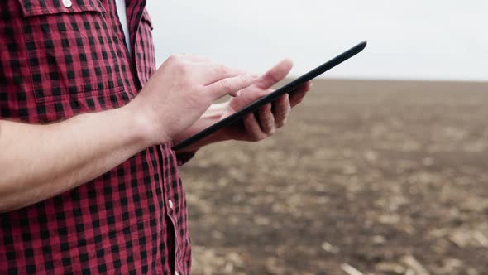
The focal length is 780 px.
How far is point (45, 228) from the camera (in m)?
0.78
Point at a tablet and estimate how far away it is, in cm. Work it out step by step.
Pixel: (270, 96)
Endpoints: (173, 149), (365, 45)
Apparent span = sqrt((365 - 173)^2 + (149 - 45)^2) = 218 px
Actual span ≈ 23.5 cm
Distance from the camera = focal length * actual span / apparent span = 780 * 23.5 / 218 = 84.1 cm
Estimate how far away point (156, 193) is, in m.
0.85
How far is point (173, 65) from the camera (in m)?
0.76
